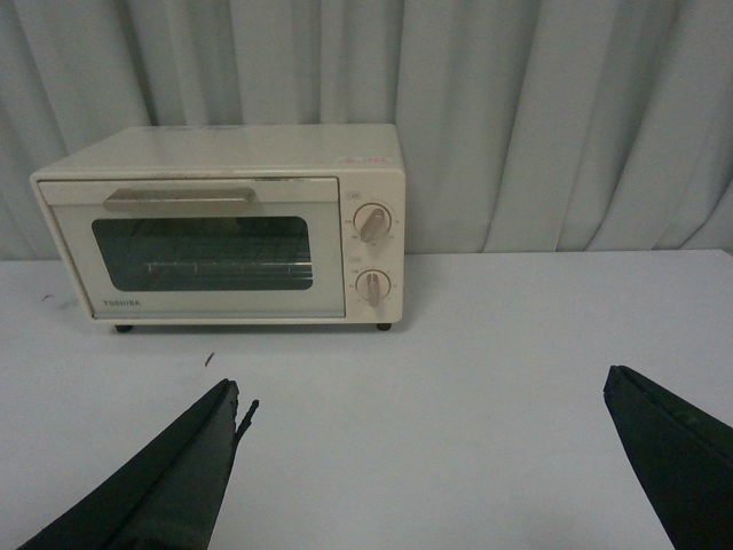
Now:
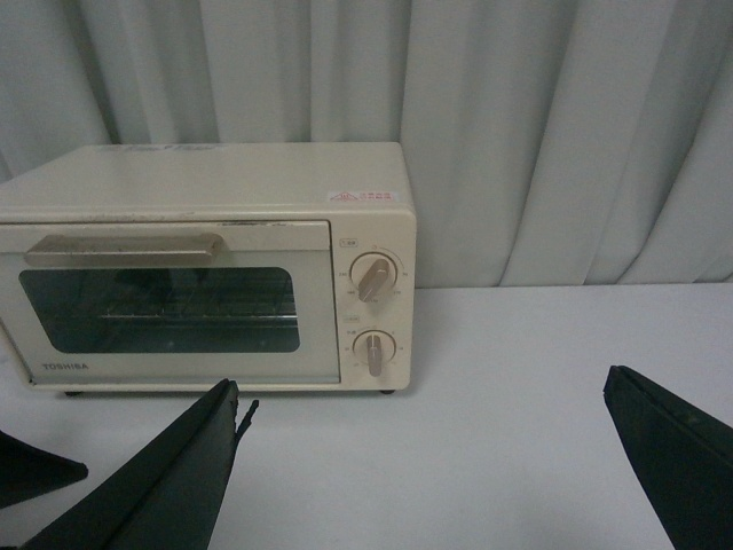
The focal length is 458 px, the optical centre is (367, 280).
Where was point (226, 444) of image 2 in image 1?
on the gripper
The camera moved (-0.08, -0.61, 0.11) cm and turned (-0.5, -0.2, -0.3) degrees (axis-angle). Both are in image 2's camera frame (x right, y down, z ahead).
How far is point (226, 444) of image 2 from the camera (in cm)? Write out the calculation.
Match in image 1: it moves with the camera, so can't triangulate
Estimated depth ≈ 9.2 cm
